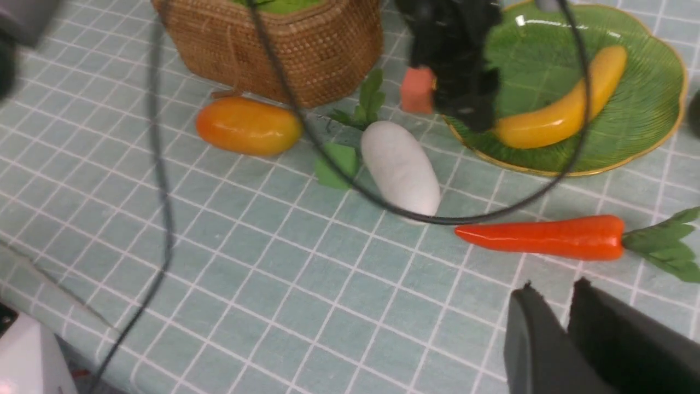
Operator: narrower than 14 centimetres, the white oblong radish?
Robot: Yes
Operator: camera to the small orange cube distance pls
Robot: 55.5 centimetres
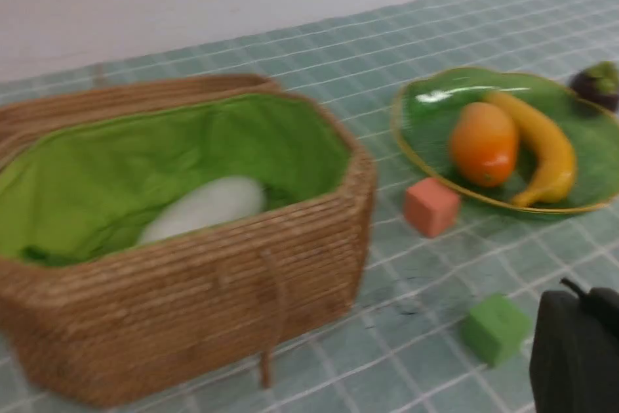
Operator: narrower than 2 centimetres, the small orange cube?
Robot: No
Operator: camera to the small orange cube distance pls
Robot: 53.5 centimetres
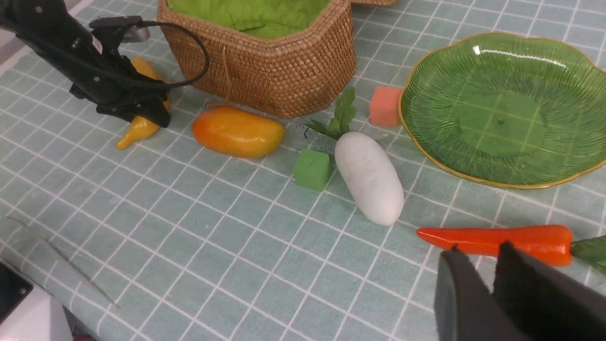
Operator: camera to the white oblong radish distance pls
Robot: 47.4 centimetres
